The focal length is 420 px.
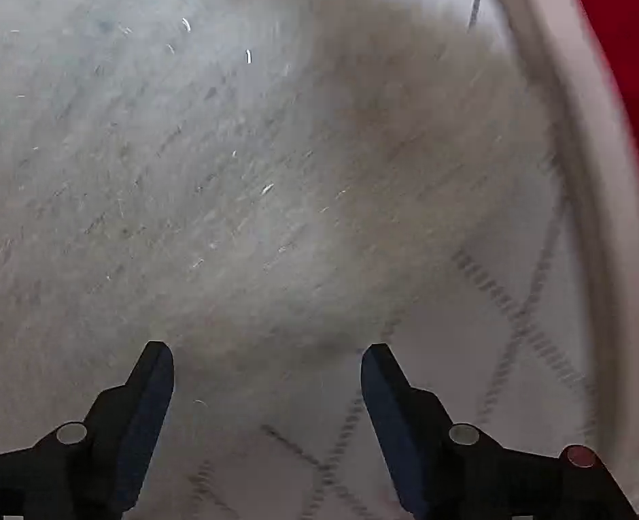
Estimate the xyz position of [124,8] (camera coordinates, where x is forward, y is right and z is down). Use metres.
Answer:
(0.107, -0.061, -0.081)

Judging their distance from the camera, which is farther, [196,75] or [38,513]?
[196,75]

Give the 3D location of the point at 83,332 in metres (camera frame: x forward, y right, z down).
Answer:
(0.127, -0.081, 0.026)

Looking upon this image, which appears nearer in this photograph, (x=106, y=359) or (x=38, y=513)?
(x=38, y=513)

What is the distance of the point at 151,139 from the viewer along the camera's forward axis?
11.6 centimetres

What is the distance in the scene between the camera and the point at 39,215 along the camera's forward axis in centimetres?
12.0

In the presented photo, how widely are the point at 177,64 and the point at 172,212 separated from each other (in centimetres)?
4.6

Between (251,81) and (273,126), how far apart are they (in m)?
0.015

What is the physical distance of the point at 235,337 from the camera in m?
0.128

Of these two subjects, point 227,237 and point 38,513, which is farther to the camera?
point 227,237

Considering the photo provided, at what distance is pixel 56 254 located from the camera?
0.123 meters

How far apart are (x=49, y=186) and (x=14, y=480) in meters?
0.100

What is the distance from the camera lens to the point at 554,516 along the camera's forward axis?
54 millimetres

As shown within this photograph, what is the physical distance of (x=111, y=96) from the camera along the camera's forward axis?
113 mm

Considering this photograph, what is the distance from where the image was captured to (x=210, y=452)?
0.136 metres

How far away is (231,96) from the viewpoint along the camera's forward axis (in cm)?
11.3

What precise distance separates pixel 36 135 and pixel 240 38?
0.078 m

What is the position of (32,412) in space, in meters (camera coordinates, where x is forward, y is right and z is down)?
(0.130, -0.112, 0.063)

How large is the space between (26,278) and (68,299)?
0.066ft

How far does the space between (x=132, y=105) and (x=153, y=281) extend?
0.056 metres

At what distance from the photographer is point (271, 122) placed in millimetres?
115
